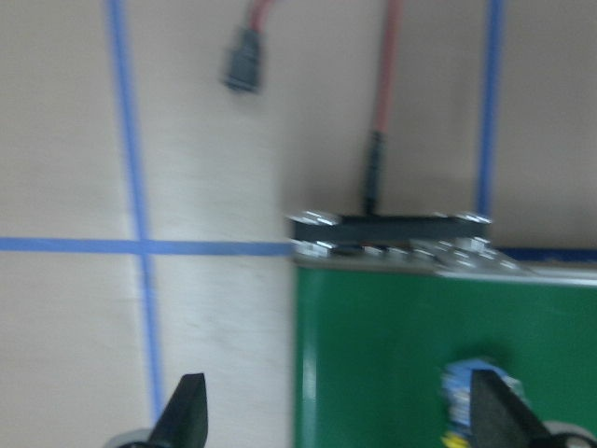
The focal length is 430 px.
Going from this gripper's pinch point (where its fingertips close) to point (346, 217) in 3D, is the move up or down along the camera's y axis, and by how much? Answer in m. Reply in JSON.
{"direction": "up", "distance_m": 0.062}

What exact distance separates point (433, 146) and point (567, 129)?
91 mm

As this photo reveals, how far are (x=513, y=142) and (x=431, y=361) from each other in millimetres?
158

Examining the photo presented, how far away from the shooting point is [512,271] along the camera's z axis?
24.5 cm

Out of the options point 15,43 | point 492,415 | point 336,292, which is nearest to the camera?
point 492,415

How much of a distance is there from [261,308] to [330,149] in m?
0.124

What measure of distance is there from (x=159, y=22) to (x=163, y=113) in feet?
0.183

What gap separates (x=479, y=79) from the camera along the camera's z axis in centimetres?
28.5

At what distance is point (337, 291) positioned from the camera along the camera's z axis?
0.240 meters

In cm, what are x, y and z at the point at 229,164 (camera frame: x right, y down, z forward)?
(-4.9, -4.2, 29.5)

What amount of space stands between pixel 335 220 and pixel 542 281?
0.119 meters

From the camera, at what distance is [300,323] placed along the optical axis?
24.5cm

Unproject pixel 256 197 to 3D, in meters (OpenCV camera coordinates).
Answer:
(-0.031, -0.020, 0.299)

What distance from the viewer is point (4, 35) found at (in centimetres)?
27.5

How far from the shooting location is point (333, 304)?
0.792 feet

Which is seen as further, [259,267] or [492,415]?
[259,267]

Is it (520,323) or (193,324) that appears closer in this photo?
(520,323)

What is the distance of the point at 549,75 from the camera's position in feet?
0.933

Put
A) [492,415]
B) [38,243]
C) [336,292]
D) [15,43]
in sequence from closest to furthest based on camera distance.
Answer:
[492,415], [336,292], [15,43], [38,243]

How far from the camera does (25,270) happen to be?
31.0 cm

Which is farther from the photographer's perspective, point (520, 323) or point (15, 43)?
point (15, 43)

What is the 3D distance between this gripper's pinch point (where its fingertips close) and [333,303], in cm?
8.2

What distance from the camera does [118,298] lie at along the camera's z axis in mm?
315

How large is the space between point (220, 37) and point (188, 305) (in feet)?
0.609

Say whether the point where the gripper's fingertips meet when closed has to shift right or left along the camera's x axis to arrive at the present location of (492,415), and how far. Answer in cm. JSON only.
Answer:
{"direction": "right", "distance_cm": 4.4}

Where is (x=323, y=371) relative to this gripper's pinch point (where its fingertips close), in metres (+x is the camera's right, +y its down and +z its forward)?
(0.000, 0.027, 0.089)

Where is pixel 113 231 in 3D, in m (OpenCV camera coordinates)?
(-0.132, 0.004, 0.304)
